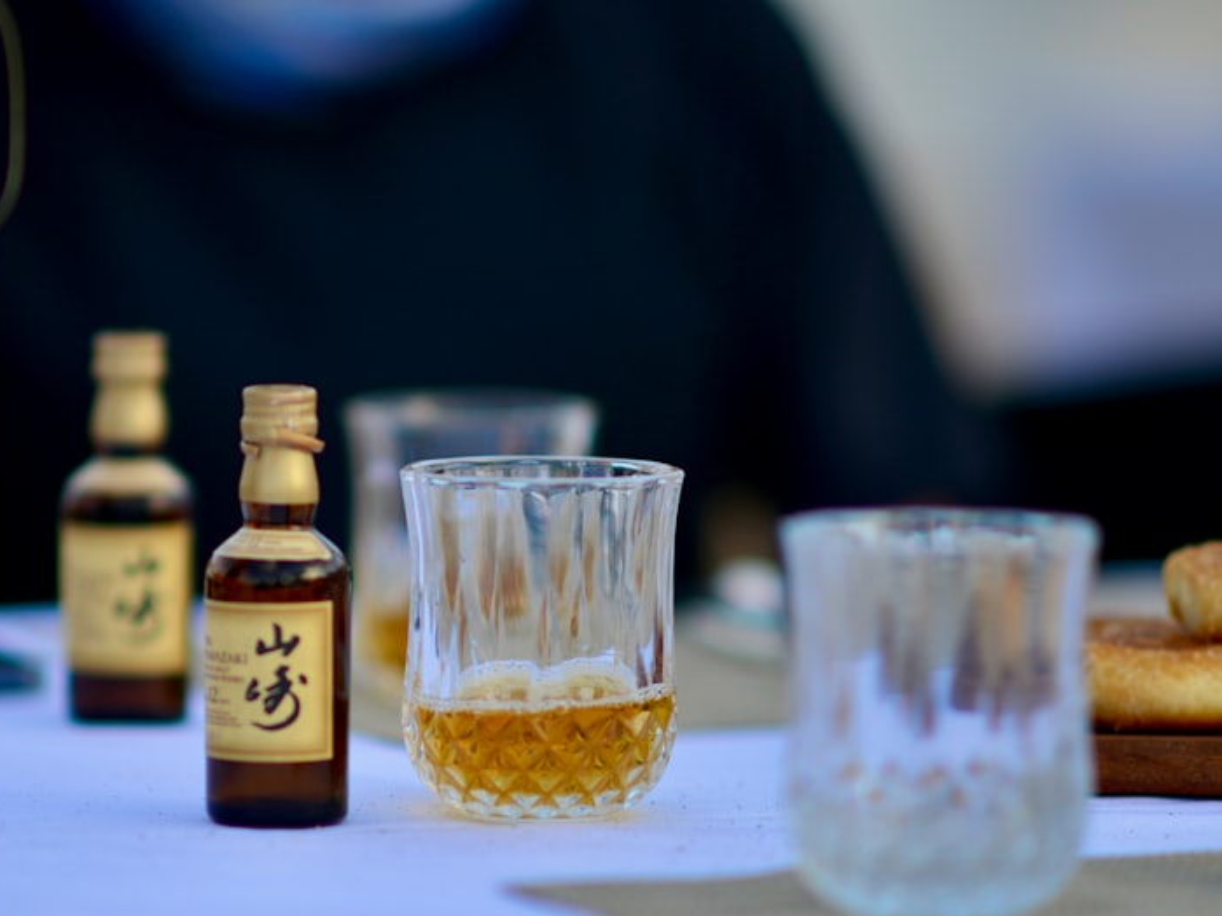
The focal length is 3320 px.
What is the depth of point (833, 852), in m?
0.748
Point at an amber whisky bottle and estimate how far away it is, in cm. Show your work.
Location: (277, 633)
Edge pixels: (277, 385), (277, 825)
Size in pixels = 825 - 385 = 440 px
Actual size: about 11.2 cm
Distance = focal length * actual size / size in pixels = 3320 * 11.2 / 440 = 84.5 cm
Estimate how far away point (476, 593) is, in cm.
86.0
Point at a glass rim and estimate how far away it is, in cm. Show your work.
Location: (943, 521)
Edge pixels: (782, 518), (1097, 521)
Size in pixels = sqrt((1097 - 782)^2 + (521 - 518)^2) = 315 px
Actual size: about 7.5 cm
Distance = focal length * actual size / size in pixels = 3320 * 7.5 / 315 = 79.0 cm
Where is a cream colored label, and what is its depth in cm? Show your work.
Location: (270, 680)
Edge pixels: (263, 603), (275, 761)
Size in pixels = sqrt((275 - 263)^2 + (761 - 603)^2) = 158 px
Actual size: about 4.0 cm
Distance = focal length * actual size / size in pixels = 3320 * 4.0 / 158 = 84.1 cm
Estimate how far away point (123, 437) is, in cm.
99.7
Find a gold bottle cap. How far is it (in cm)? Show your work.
Location: (128, 388)
Edge pixels: (128, 444), (130, 333)
Size in pixels = sqrt((130 - 128)^2 + (444 - 333)^2) = 111 px
Actual size: about 3.4 cm
Distance = focal length * actual size / size in pixels = 3320 * 3.4 / 111 = 101.7 cm
